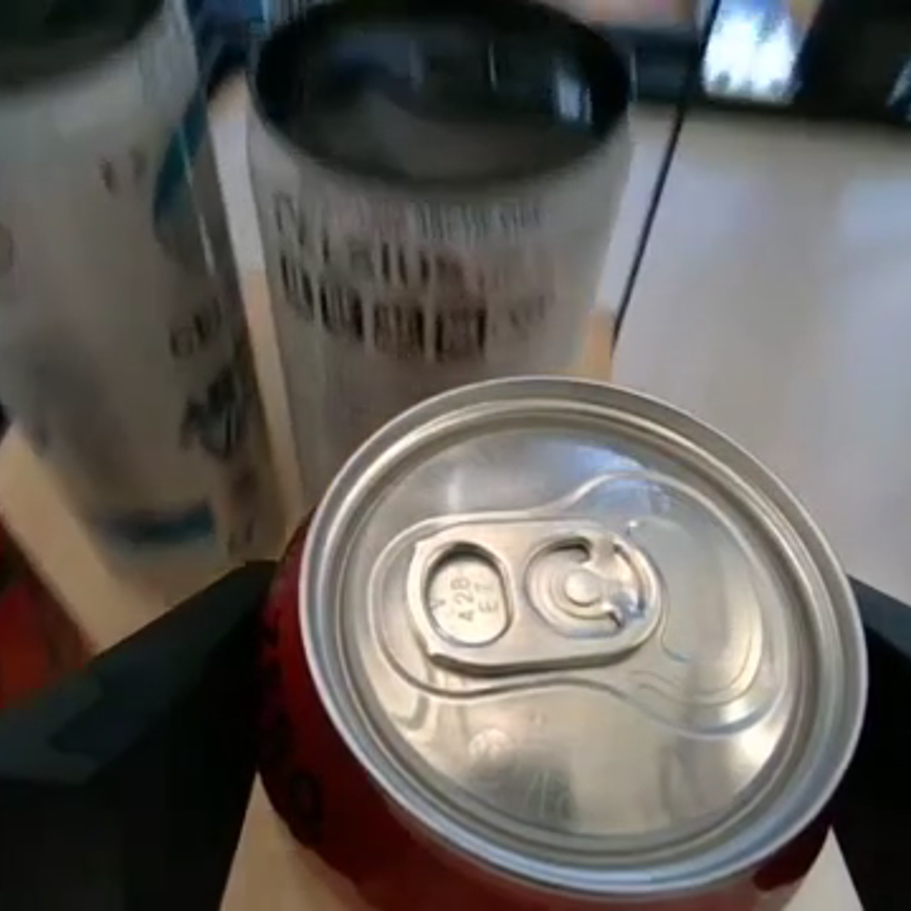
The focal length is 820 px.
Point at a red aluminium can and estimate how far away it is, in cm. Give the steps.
Location: (573, 644)
Edge pixels: (266, 644), (864, 644)
Span in pixels = 864 - 266 = 598 px
Actual span: about 5.8 cm
Distance = focal length * actual span / span in pixels = 820 * 5.8 / 598 = 8.0 cm
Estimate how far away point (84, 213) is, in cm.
13.0
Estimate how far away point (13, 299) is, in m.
0.140
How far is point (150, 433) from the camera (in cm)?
17.5
